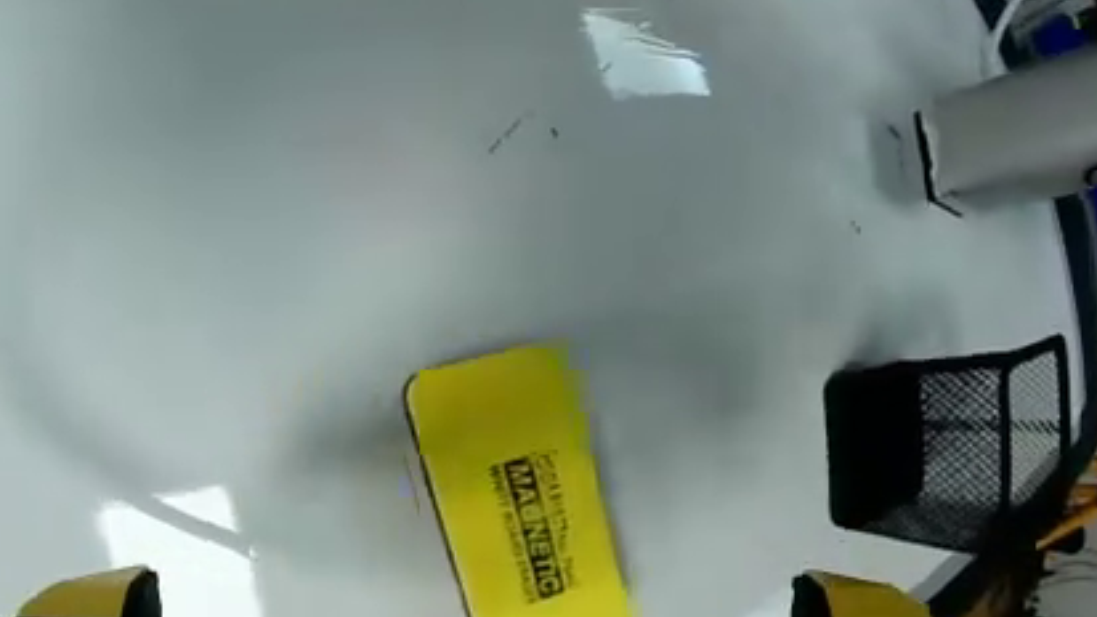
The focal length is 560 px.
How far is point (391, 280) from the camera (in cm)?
18.6
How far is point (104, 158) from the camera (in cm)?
17.0
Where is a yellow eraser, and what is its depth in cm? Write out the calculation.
Position in the image: (500, 418)
Edges: (448, 538), (600, 500)
Size in the image = √((600 - 448)² + (538 - 500)²) = 157 px
Actual size ≈ 4.8 cm
Depth = focal length × actual size / size in the image = 560 × 4.8 / 157 = 17.1 cm
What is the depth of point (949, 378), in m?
0.17
